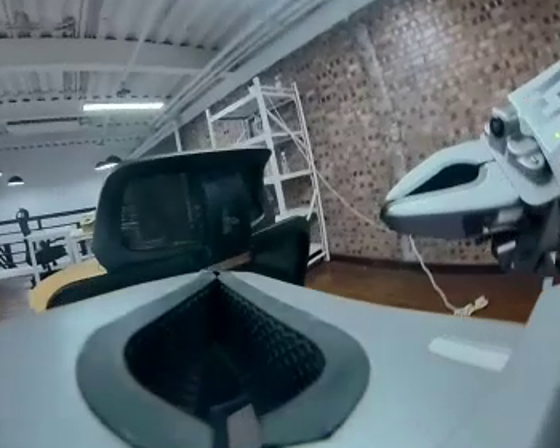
Need depth of the spot at pixel column 84, row 53 from the camera. [cm] Leave out the unit. Answer: 163
How far does the spot at pixel column 325, row 288 sit from the spot at pixel column 261, row 141? [cm] Leave out the unit. Answer: 155
Range to the spot at pixel column 79, row 53? [cm] Leave out the unit. Answer: 159
